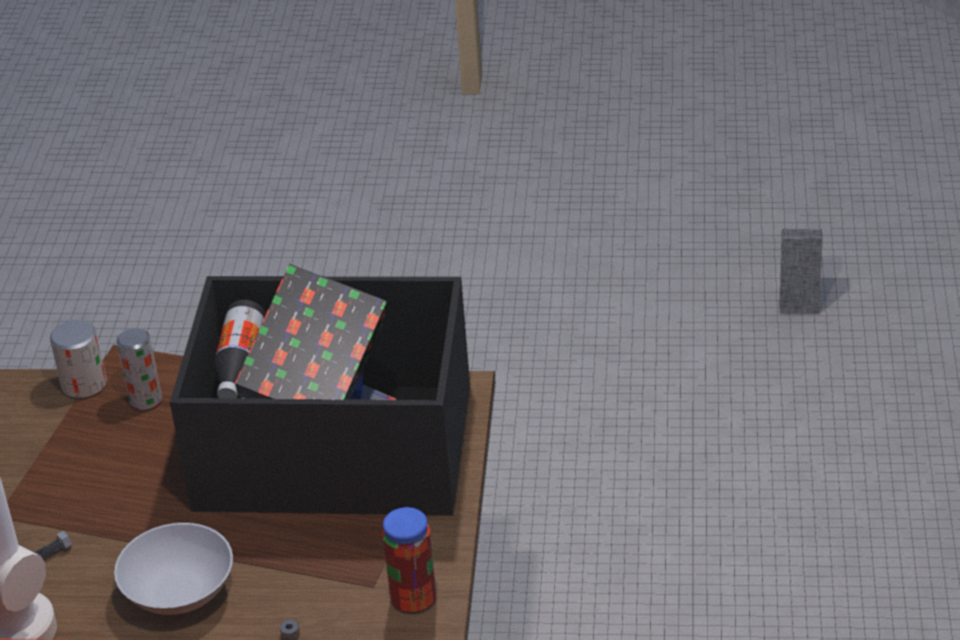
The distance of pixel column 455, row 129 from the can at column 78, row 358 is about 209 centimeters.
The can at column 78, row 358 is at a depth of 342 centimeters.
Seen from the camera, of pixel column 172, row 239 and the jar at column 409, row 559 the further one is pixel column 172, row 239.
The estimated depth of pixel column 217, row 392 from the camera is 338 centimeters.
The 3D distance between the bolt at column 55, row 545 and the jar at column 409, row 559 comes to 57 centimeters.
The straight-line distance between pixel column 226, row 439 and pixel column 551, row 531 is 122 centimeters.
